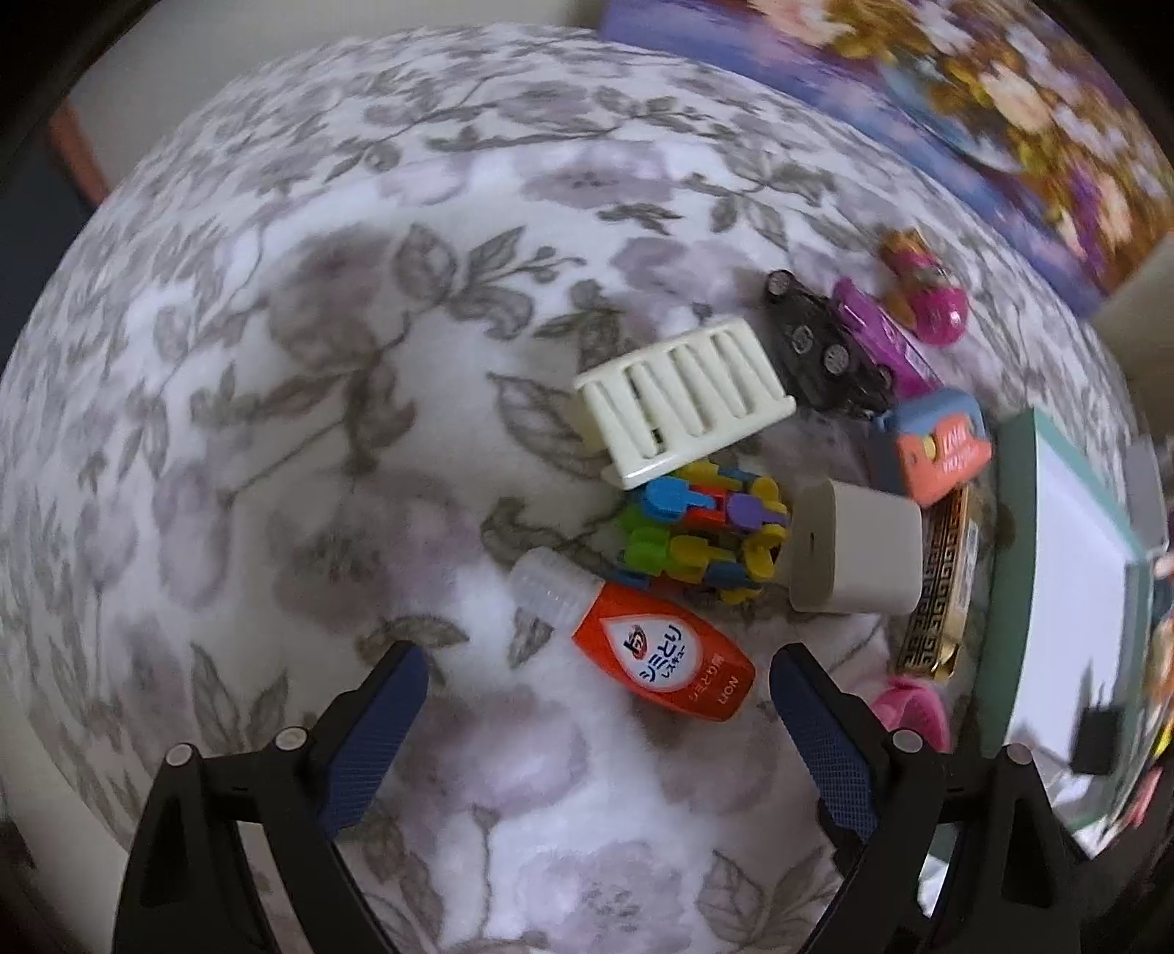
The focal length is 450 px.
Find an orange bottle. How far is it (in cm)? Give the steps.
Pixel: (650, 643)
Edge pixels: (607, 672), (649, 595)
Apparent size = sqrt((649 - 607)^2 + (672 - 595)^2) = 88 px
Physical size: about 2.4 cm
Distance = focal length * physical size / apparent size = 450 * 2.4 / 88 = 12.3 cm
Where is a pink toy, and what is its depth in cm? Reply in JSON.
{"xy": [927, 303], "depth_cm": 14.9}
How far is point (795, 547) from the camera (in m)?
0.14
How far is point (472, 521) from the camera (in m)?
0.14
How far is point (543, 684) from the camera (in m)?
0.13
